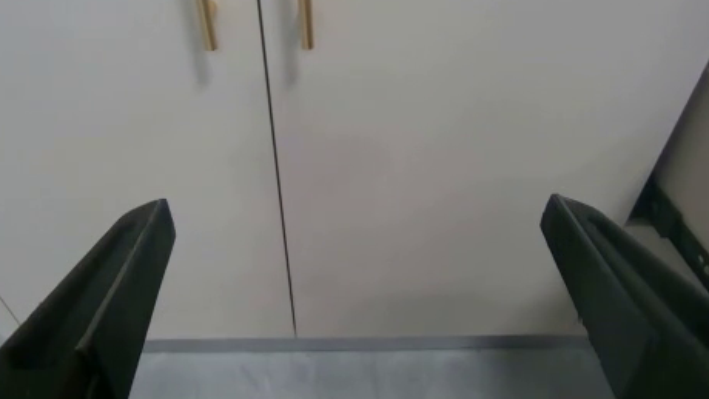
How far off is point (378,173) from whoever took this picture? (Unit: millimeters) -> 523
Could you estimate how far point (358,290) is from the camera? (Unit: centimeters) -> 64.1
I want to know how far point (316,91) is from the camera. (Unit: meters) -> 0.459
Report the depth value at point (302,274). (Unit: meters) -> 0.615
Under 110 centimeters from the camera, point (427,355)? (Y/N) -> Y.
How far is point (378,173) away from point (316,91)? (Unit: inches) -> 4.4
